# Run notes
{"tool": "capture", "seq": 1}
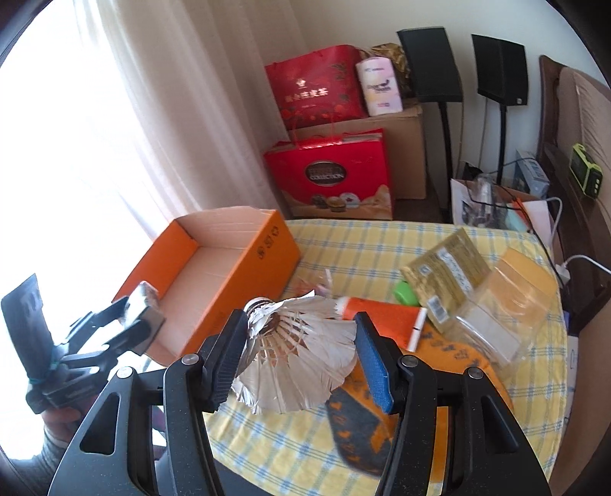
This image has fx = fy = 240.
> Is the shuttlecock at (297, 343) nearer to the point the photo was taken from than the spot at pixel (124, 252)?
Yes
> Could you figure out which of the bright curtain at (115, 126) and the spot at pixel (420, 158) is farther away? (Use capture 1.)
spot at pixel (420, 158)
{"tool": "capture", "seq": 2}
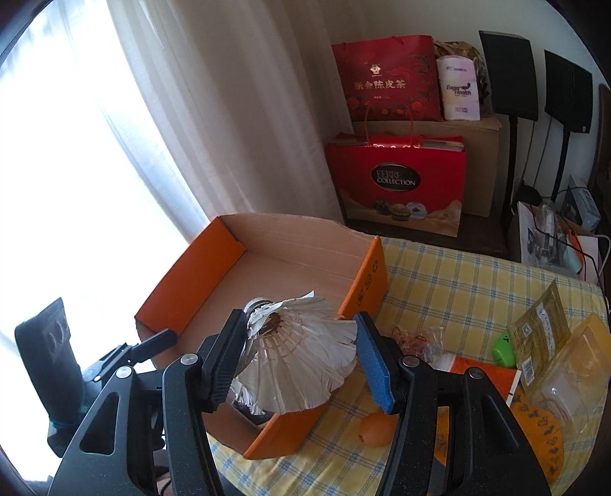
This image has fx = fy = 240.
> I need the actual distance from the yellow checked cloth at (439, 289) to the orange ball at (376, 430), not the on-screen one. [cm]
18.9
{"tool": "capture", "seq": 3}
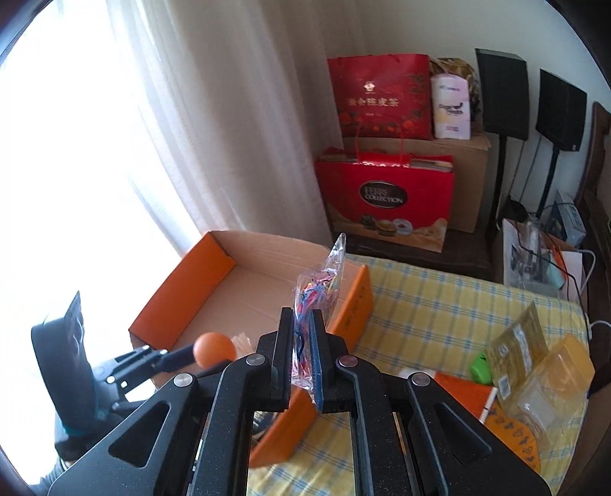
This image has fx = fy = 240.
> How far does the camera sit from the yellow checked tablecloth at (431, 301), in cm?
28.8
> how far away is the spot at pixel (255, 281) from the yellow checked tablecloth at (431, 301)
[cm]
29.2
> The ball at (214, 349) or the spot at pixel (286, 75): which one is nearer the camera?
ball at (214, 349)
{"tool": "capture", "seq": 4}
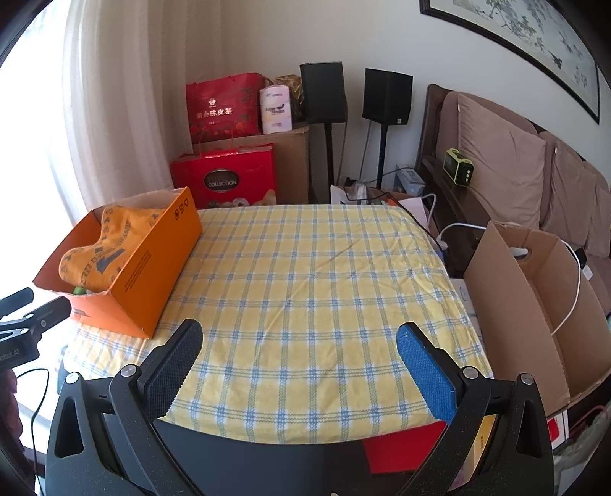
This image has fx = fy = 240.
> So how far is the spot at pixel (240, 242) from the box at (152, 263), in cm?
16.0
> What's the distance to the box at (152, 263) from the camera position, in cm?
26.1
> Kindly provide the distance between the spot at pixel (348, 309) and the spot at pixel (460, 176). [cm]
61.4
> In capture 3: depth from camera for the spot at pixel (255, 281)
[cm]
41.2
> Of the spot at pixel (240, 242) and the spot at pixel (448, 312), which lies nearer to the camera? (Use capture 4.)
spot at pixel (448, 312)
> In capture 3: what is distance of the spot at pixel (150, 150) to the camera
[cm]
26.3
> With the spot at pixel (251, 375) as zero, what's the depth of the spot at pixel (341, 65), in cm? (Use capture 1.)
31.8
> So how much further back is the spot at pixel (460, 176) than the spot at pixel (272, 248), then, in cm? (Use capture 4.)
20.3
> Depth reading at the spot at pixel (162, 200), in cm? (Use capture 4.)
38.3
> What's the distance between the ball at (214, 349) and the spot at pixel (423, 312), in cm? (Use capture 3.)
26.1
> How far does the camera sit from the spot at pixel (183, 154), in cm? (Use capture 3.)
29.7
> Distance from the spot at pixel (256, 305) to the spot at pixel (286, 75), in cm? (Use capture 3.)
38.9
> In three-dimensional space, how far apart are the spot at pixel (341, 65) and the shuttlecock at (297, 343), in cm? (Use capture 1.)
59.2
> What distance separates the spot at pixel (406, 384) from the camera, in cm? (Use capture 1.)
6.3
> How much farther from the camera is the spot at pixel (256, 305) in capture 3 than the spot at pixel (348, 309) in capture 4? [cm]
9.4
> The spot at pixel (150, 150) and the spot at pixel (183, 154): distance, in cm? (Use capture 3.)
5.2
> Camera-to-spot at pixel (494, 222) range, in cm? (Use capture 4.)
31.2
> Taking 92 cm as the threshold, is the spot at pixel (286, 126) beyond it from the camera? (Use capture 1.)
No
